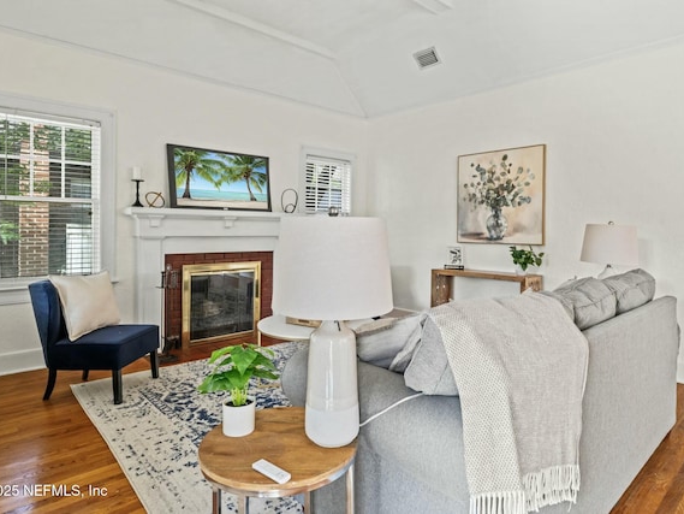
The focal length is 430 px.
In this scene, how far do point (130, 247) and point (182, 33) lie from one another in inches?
82.4

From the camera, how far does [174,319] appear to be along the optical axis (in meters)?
4.40

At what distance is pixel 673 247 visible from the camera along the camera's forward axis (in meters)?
3.51

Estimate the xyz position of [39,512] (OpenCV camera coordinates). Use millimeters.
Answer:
(-1262, 1063, 1860)

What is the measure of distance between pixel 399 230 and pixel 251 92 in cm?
251

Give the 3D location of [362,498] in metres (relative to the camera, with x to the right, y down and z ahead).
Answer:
(0.07, 0.83, 1.48)

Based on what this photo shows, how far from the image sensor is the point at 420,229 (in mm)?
5596

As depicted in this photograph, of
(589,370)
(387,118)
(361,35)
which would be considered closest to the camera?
(589,370)

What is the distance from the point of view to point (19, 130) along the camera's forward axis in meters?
3.63

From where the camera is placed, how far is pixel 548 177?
434cm

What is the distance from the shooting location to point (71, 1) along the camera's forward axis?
3640 mm

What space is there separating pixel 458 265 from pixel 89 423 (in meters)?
3.86

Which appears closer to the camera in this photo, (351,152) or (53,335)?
(53,335)

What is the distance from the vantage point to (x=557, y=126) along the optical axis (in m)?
4.26

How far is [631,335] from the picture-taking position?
177cm

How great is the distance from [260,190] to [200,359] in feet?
6.58

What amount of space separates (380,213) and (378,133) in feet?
3.72

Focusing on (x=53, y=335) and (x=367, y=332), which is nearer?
(x=367, y=332)

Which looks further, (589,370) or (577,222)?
(577,222)

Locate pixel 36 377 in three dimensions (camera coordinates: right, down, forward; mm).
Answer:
(-2414, 952, 3531)

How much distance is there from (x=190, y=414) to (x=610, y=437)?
7.57ft

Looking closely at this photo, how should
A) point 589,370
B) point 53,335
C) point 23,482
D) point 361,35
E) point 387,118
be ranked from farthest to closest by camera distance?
point 387,118, point 361,35, point 53,335, point 23,482, point 589,370

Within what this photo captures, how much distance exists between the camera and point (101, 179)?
4002mm
